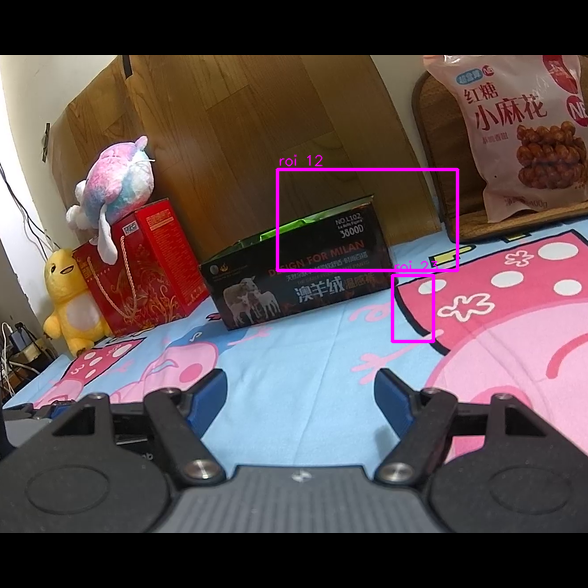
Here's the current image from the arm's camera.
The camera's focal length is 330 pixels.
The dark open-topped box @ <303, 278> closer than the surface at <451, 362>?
no
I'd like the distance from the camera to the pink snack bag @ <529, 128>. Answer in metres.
Approximately 0.27 metres.
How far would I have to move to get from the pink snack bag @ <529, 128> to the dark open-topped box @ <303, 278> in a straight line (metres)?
The distance is about 0.31 metres.
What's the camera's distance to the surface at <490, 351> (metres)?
Maybe 0.16 metres.
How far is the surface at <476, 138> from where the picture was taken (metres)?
About 0.32 metres from the camera.
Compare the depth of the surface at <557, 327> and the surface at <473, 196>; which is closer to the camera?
The surface at <557, 327> is closer to the camera.
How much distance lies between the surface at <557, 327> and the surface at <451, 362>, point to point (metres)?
It's about 0.07 metres.
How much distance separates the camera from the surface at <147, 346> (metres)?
The surface at <147, 346> sits about 0.44 metres away.
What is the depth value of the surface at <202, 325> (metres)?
Depth: 0.42 metres.
